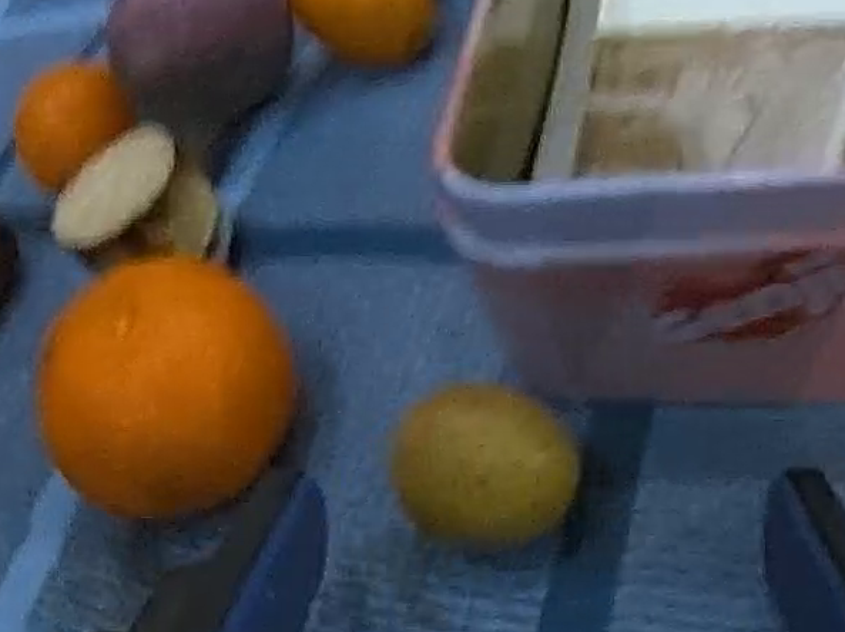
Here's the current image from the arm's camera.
Using a camera frame where z increases straight out from the lens, is the z value of the small yellow-green fruit at pixel x=485, y=461 larger than that of the purple round fruit at pixel x=200, y=34?

no

If the image were wrongly displayed as its mirror image, which way would one look from the small yellow-green fruit at pixel x=485, y=461 to find the purple round fruit at pixel x=200, y=34, right or left?

right

If this image were mirrored top-to-bottom, would the purple round fruit at pixel x=200, y=34 then be to the right or left of the small yellow-green fruit at pixel x=485, y=461?

left

Going from the bottom of the image toward the top, which do you get to later: the small yellow-green fruit at pixel x=485, y=461 or the purple round fruit at pixel x=200, y=34?

the purple round fruit

